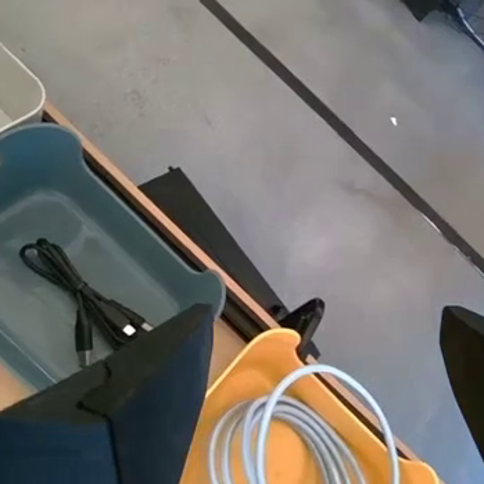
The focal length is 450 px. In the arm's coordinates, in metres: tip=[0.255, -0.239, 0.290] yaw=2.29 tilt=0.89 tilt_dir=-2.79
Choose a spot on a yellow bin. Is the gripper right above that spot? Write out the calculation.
Yellow bin: pixel (262, 375)
Spot straight below the gripper: (150, 423)
Offset right in the image ~ 0.093 m
Offset up in the image ~ 0.044 m
Image right, in the arm's axes = (cos(yaw), sin(yaw)) = (cos(2.29), sin(2.29)) = (-0.659, 0.752)
Image up, in the arm's axes = (-sin(yaw), cos(yaw)) = (-0.752, -0.659)
Move = offset right * image right + offset up * image up = 0.093 * (-0.659, 0.752) + 0.044 * (-0.752, -0.659) = (-0.094, 0.041) m
Target = tip + move = (0.255, -0.239) + (-0.094, 0.041) = (0.161, -0.198) m
Length of the move = sqrt((-0.094)**2 + 0.041**2) = 0.103 m
Lined up (within 0.02 m)? 0.103 >= 0.02, so no
